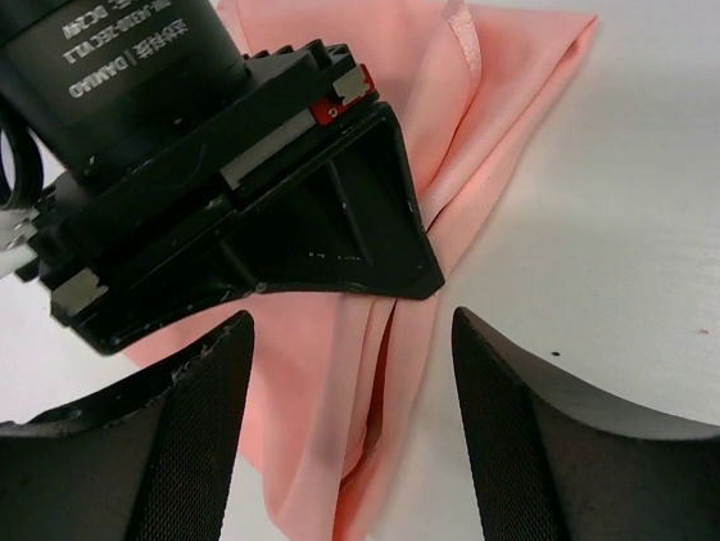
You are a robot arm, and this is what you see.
the pink cloth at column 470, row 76 along-axis offset from the jaw tips = 0.100 metres
the pink cloth sideways correction = right 0.048 metres
